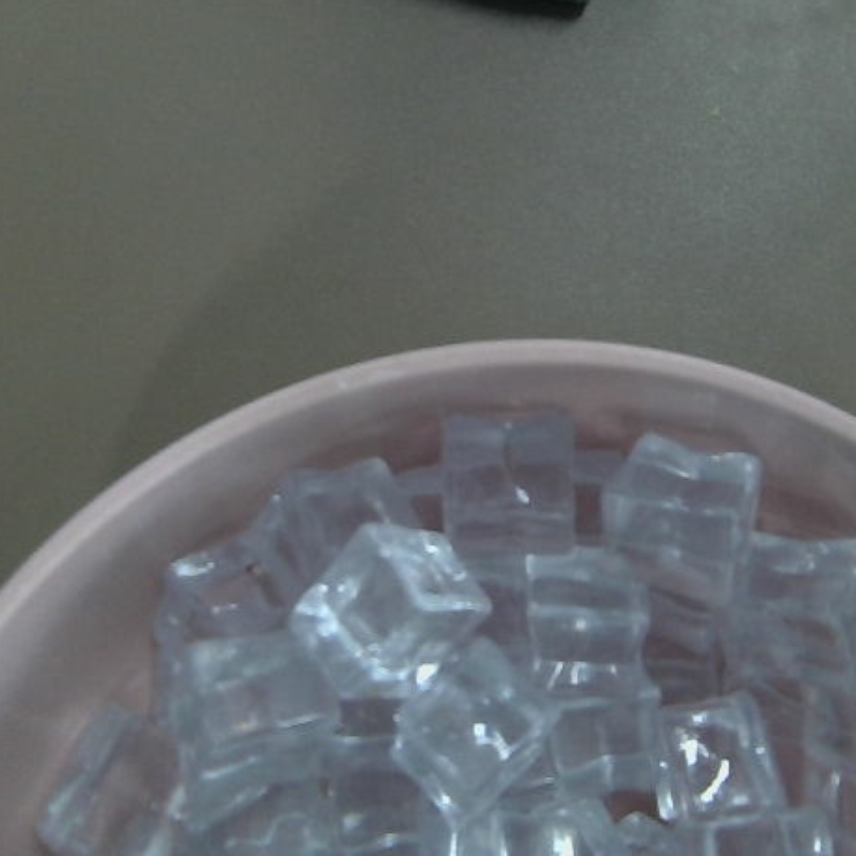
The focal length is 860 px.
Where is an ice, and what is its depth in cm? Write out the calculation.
Pixel: (395, 604)
Endpoints: (328, 673), (450, 544)
Size in the image = √((450 - 328)² + (673 - 544)²) = 178 px
Physical size ≈ 3.1 cm
Depth = focal length × physical size / size in the image = 860 × 3.1 / 178 = 15.0 cm
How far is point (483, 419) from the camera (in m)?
0.157
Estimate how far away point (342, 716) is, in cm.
15.1
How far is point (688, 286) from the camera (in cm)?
23.0
